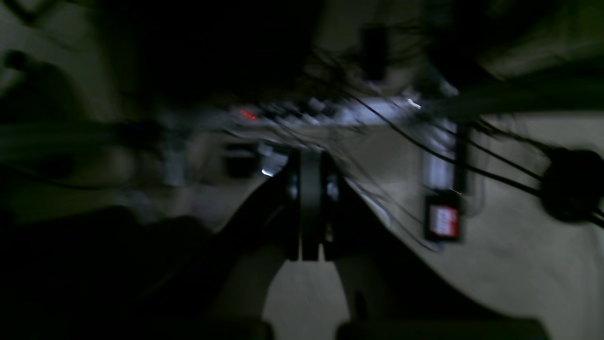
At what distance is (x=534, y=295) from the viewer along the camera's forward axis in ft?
1.463

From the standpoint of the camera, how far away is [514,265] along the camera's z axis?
44.2cm

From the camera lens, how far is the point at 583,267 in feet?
1.403

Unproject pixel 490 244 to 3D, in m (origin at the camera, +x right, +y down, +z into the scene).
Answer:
(0.318, 0.125, 0.441)

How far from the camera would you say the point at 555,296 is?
1.448ft

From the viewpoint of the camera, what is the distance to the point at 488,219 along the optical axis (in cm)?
43.4

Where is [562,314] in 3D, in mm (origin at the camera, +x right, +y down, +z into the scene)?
(454, 252, 445)

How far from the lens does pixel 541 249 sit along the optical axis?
0.431 meters

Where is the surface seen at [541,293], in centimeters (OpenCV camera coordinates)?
(41.3, 21.3, 44.4)

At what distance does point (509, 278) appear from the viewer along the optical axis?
0.446 m

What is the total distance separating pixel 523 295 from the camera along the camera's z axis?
44.9cm

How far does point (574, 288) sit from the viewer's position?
0.435 meters
